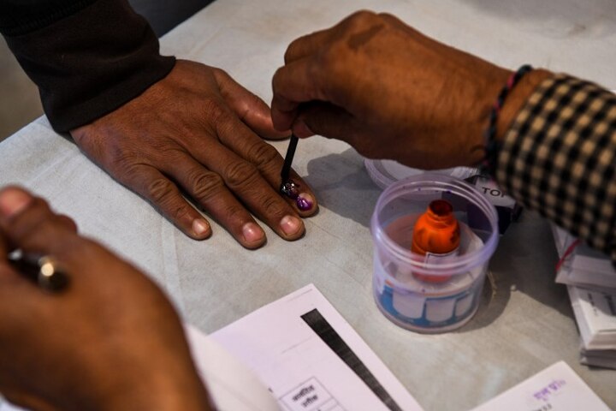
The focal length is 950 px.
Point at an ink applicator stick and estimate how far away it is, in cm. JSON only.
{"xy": [290, 183], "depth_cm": 66.4}
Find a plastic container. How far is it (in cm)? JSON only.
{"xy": [411, 265], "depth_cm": 56.5}
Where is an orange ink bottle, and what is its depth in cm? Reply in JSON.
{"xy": [435, 236], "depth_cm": 57.3}
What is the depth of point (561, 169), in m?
0.53
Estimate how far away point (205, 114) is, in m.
0.70
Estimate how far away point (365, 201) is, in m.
0.67
